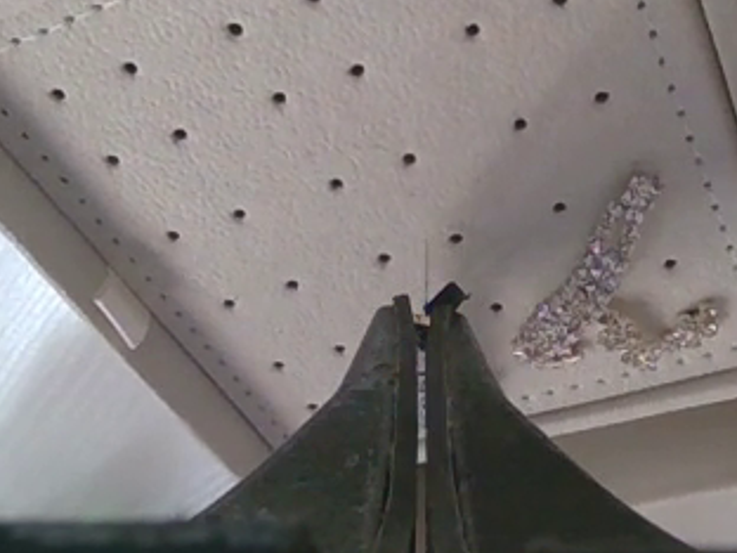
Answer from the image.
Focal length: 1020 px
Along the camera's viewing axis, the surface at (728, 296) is 15.5 centimeters out.
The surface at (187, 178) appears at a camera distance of 15.0 centimeters.
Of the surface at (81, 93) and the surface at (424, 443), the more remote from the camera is the surface at (81, 93).
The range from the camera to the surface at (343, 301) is 16.5 centimeters.
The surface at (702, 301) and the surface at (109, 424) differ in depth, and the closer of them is the surface at (702, 301).
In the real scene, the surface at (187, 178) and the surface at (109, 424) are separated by 20.0 centimeters, point to point.
